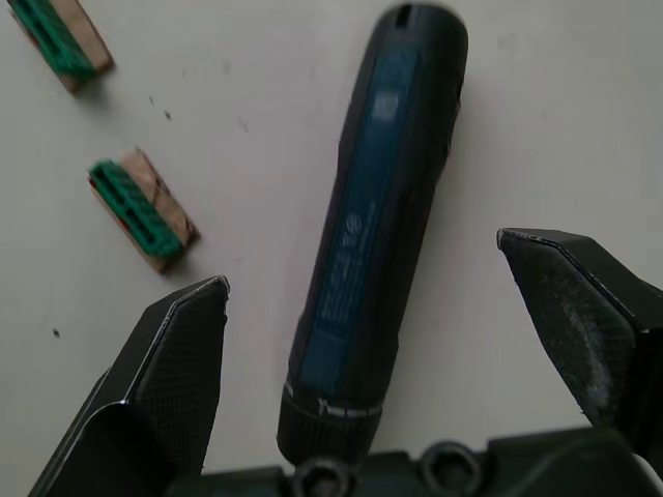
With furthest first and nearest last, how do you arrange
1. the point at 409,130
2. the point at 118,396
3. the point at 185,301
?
the point at 409,130, the point at 185,301, the point at 118,396

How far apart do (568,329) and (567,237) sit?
0.019 meters

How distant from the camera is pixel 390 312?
0.135 metres

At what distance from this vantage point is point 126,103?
0.167m

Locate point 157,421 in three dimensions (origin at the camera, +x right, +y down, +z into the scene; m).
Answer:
(-0.028, 0.029, 0.065)

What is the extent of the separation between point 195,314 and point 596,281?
0.248 feet

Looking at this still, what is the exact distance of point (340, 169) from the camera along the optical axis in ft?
0.458

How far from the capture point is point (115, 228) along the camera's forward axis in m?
0.170

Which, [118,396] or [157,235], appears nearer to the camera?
[118,396]

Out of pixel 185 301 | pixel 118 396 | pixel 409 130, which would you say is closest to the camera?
pixel 118 396

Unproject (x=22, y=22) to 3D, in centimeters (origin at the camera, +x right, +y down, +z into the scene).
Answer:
(-12.7, -9.2, 16.6)

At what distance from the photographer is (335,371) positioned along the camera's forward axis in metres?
0.133

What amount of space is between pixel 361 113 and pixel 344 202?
0.030 meters

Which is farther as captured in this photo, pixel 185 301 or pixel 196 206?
pixel 196 206

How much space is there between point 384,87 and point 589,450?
4.53 inches

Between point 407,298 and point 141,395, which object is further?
point 407,298

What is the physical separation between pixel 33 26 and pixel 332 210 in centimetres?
14.8

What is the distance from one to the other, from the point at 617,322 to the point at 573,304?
11 mm

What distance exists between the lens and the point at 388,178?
0.131 metres

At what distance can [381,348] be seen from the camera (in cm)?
13.6

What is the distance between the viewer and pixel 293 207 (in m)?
0.161

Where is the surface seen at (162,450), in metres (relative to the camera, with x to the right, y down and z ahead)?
(-0.027, 0.033, 0.065)

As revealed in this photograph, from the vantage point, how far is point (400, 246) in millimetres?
133
